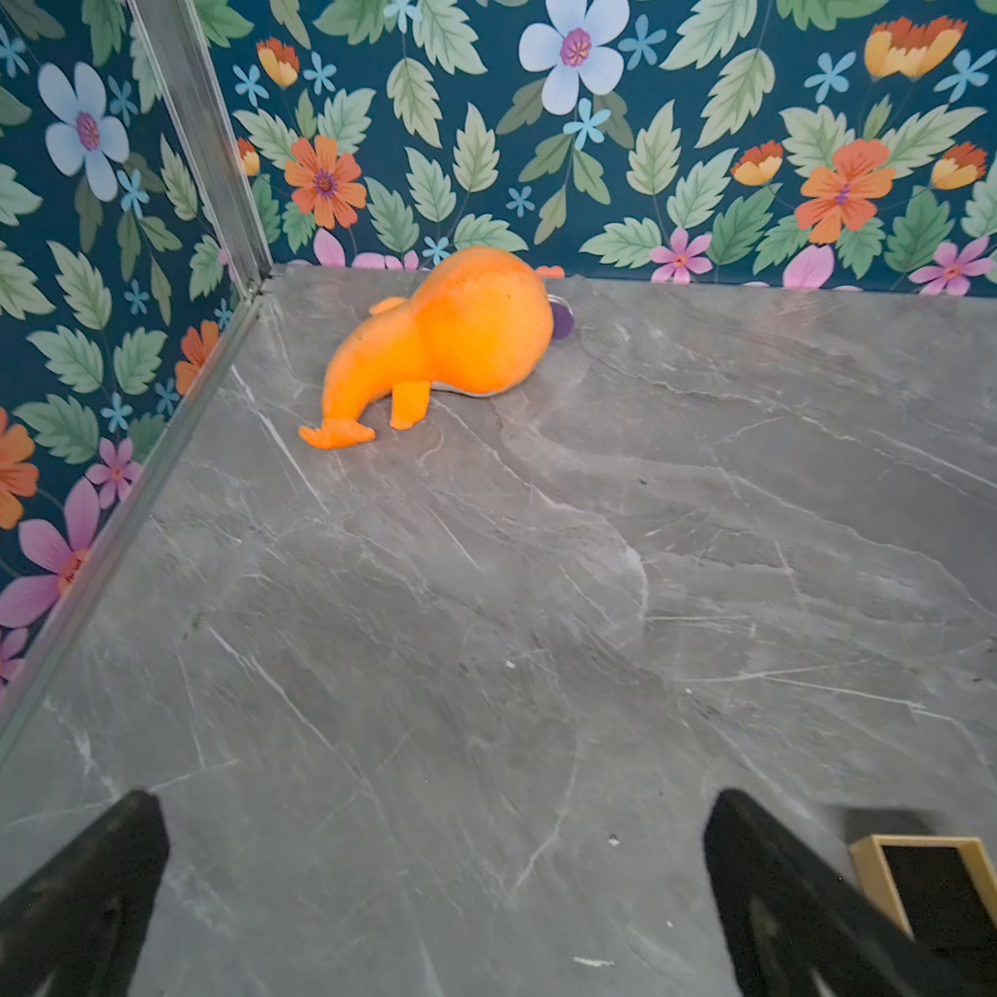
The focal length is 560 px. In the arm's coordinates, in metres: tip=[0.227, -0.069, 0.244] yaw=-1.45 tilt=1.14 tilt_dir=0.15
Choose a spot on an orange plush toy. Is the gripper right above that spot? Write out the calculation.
Orange plush toy: at (468, 337)
Where the gripper would land: (470, 922)
Gap right in the image ~ 0.009 m
Gap up in the image ~ 0.340 m
Image right, in the arm's axes = (cos(yaw), sin(yaw)) = (cos(-1.45), sin(-1.45)) = (0.121, -0.993)
Image up, in the arm's axes = (-sin(yaw), cos(yaw)) = (0.993, 0.121)
Move = gap right * image right + gap up * image up = 0.009 * (0.121, -0.993) + 0.340 * (0.993, 0.121) = (0.339, 0.032) m
Target = tip + move = (0.227, -0.069) + (0.339, 0.032) = (0.566, -0.037) m
Distance to move = sqrt(0.339**2 + 0.032**2) = 0.341 m
Lined up (within 0.02 m)? 0.341 >= 0.02, so no
